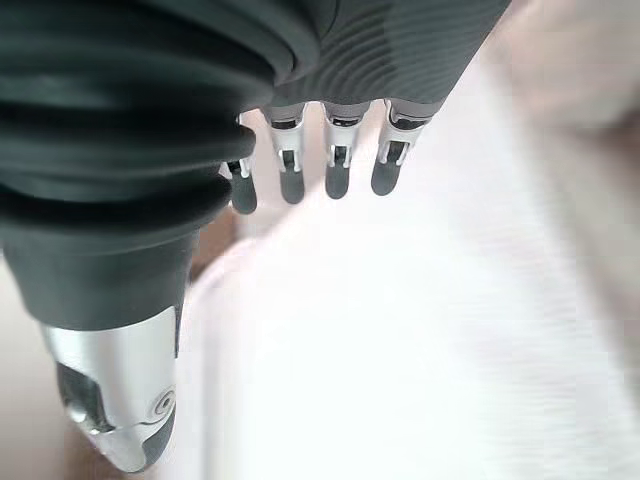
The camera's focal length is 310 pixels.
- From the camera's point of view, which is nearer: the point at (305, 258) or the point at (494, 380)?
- the point at (494, 380)
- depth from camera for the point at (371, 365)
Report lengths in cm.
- around 40.4 centimetres
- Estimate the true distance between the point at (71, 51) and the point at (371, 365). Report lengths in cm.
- around 41.8 centimetres
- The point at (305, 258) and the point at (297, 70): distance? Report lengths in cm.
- around 49.5 centimetres
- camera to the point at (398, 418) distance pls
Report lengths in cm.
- around 36.4 centimetres
